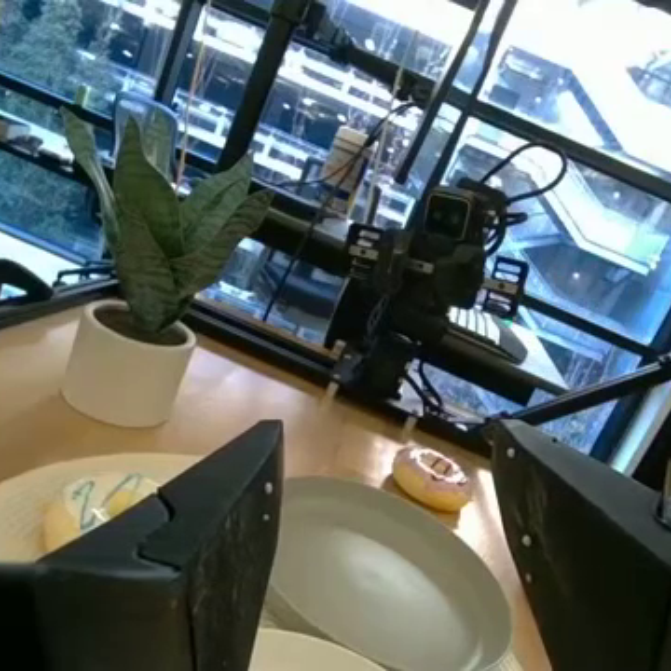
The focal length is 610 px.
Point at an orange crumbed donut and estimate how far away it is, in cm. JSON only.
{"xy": [431, 476], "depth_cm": 57.2}
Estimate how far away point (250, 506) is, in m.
0.07
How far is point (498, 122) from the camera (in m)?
3.03
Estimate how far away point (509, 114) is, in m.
3.02
